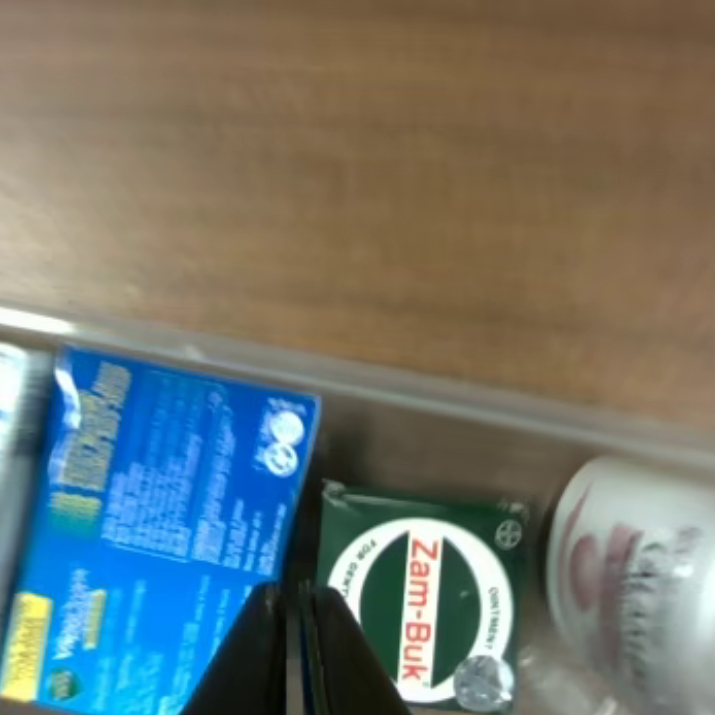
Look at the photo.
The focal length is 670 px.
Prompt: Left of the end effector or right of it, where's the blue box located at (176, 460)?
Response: Looks like left.

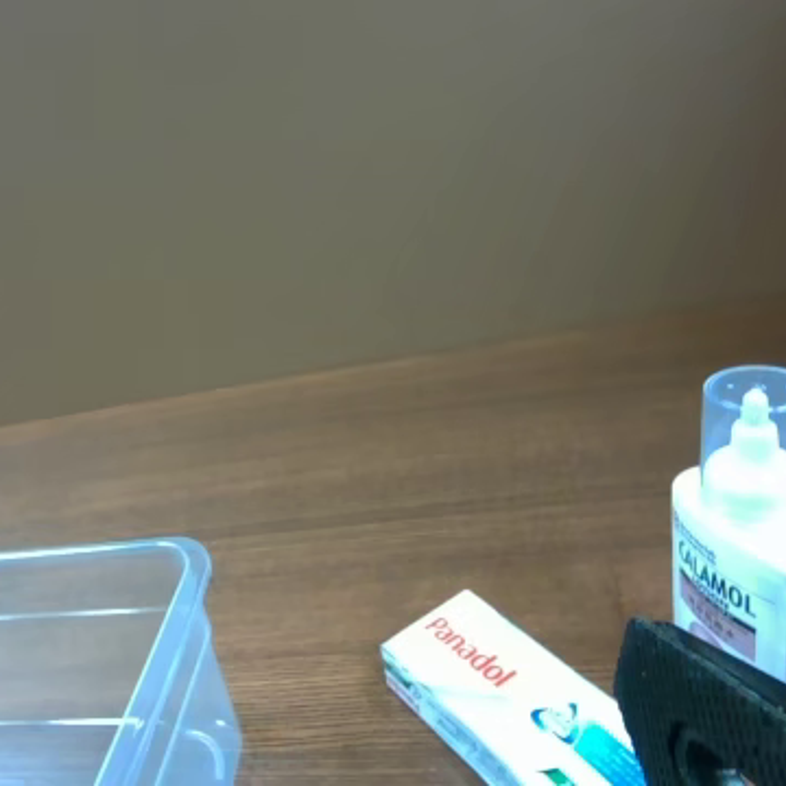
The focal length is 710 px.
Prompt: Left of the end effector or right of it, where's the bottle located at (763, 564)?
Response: Looks like right.

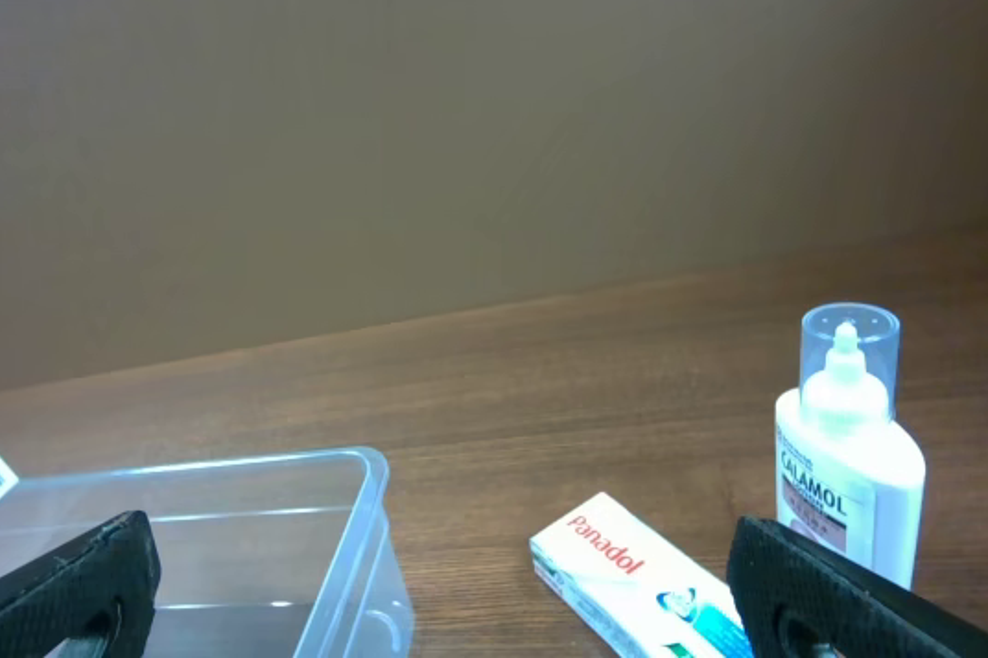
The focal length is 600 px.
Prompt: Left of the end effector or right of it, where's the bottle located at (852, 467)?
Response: Looks like right.

